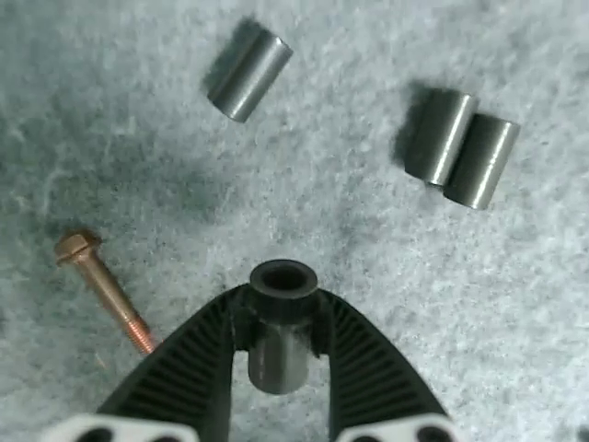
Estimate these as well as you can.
Q: Looking at this photo, would you say the copper bolt @ (102, 287) is nearer to the camera than the dark sleeve @ (281, 334)?
(A) Yes
(B) No
A: B
Q: I'm trying to figure out if pixel (361, 417) or pixel (531, 193) is closer to the camera. Which?
(A) pixel (361, 417)
(B) pixel (531, 193)
A: A
Q: Is distance camera to pixel (344, 93) smaller than 87 mm?
(A) No
(B) Yes
A: A
Q: From where this photo was taken, how far away is pixel (19, 339)?
(A) 213 mm
(B) 343 mm
A: A
Q: Depth comparison between pixel (236, 429) and pixel (258, 215): which is farther?
(A) pixel (258, 215)
(B) pixel (236, 429)
A: B
Q: Determine whether pixel (145, 103) is positioned at a distance of less than 100 mm from the camera.
(A) Yes
(B) No
A: B
Q: Could you tell me how far apart the copper bolt @ (102, 287) and pixel (531, 193) really are?
(A) 125 mm
(B) 82 mm
(C) 192 mm
(D) 294 mm
A: C
